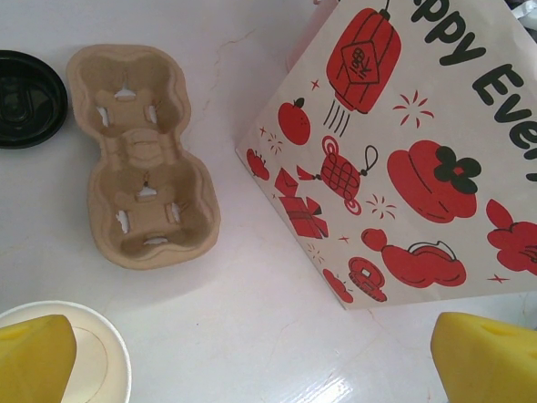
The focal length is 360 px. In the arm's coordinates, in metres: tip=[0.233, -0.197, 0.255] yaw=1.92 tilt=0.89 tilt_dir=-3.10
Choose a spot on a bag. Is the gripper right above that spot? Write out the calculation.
Bag: at (390, 149)
Spot straight below the gripper: (153, 342)
Offset right in the image ≈ 0.126 m
Offset up in the image ≈ 0.117 m
Image right, in the arm's axes = (cos(yaw), sin(yaw)) = (cos(1.92), sin(1.92)) = (-0.342, 0.940)
Image up, in the arm's axes = (-sin(yaw), cos(yaw)) = (-0.940, -0.342)
Move = offset right * image right + offset up * image up = 0.126 * (-0.342, 0.940) + 0.117 * (-0.940, -0.342) = (-0.153, 0.078) m
New position = tip + move = (0.233, -0.197) + (-0.153, 0.078) = (0.080, -0.119) m
Length of the move = sqrt((-0.153)^2 + 0.078^2) = 0.172 m
Lined up (within 0.02 m)? 0.172 >= 0.02, so no
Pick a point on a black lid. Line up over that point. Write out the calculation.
Black lid: at (10, 95)
Spot straight below the gripper: (153, 342)
Offset right in the image ≈ -0.148 m
Offset up in the image ≈ 0.207 m
Image right, in the arm's axes = (cos(yaw), sin(yaw)) = (cos(1.92), sin(1.92)) = (-0.342, 0.940)
Image up, in the arm's axes = (-sin(yaw), cos(yaw)) = (-0.940, -0.342)
Move = offset right * image right + offset up * image up = -0.148 * (-0.342, 0.940) + 0.207 * (-0.940, -0.342) = (-0.144, -0.210) m
New position = tip + move = (0.233, -0.197) + (-0.144, -0.210) = (0.089, -0.407) m
Length of the move = sqrt((-0.144)^2 + (-0.210)^2) = 0.255 m
Lined up before moving (within 0.02 m)? 0.255 >= 0.02, so no
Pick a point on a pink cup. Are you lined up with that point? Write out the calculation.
Pink cup: at (328, 1)
Spot straight below the gripper: (153, 342)
Offset right in the image ≈ 0.134 m
Offset up in the image ≈ 0.325 m
Image right, in the arm's axes = (cos(yaw), sin(yaw)) = (cos(1.92), sin(1.92)) = (-0.342, 0.940)
Image up, in the arm's axes = (-sin(yaw), cos(yaw)) = (-0.940, -0.342)
Move = offset right * image right + offset up * image up = 0.134 * (-0.342, 0.940) + 0.325 * (-0.940, -0.342) = (-0.351, 0.015) m
New position = tip + move = (0.233, -0.197) + (-0.351, 0.015) = (-0.118, -0.182) m
Length of the move = sqrt((-0.351)^2 + 0.015^2) = 0.351 m
Lined up (within 0.02 m)? 0.351 >= 0.02, so no
